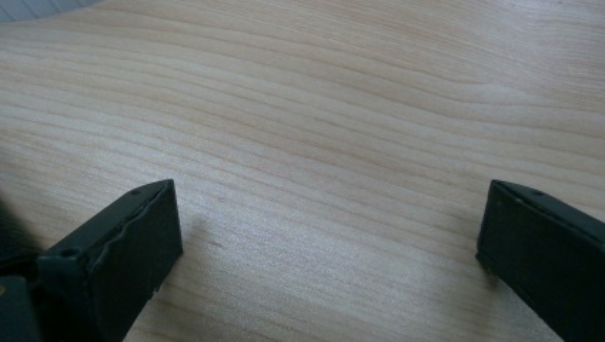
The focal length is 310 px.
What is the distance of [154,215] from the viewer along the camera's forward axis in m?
0.073

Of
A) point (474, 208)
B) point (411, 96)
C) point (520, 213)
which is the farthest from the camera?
point (411, 96)

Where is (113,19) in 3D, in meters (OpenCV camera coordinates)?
(-0.086, -0.070, 0.141)

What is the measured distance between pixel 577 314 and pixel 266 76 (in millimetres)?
116

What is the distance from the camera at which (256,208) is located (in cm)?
10.1

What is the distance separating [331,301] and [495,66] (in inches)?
4.60

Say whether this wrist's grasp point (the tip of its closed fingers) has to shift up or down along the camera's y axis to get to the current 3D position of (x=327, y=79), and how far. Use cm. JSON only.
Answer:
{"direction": "up", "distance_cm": 4.6}

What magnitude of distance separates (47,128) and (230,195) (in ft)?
0.248

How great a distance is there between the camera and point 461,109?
119 mm

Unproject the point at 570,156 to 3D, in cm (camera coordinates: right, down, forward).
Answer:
(9.6, -0.6, 11.0)

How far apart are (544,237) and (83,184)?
0.132 meters

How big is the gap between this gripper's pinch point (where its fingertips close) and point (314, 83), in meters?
0.046

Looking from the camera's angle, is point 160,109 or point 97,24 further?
point 97,24

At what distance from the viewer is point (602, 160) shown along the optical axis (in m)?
0.109

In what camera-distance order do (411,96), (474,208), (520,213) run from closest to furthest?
(520,213) < (474,208) < (411,96)

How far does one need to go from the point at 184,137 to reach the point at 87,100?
0.146 feet

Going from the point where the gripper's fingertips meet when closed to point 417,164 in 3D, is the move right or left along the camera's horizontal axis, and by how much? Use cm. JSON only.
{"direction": "right", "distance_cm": 3.2}

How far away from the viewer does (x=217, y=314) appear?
8.7 cm

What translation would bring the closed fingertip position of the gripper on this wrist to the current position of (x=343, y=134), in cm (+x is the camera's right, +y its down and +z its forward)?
(0.6, -2.2, 0.1)

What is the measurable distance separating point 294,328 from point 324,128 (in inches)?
2.64

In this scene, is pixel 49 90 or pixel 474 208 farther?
pixel 49 90

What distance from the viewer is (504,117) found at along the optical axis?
0.117 m

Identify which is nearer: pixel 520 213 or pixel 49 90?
pixel 520 213

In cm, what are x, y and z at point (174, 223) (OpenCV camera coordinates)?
(-3.3, 1.4, 8.2)

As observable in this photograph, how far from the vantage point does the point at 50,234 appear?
9.7 centimetres

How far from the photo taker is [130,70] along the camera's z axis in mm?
127

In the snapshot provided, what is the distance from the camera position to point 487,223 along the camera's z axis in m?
0.082
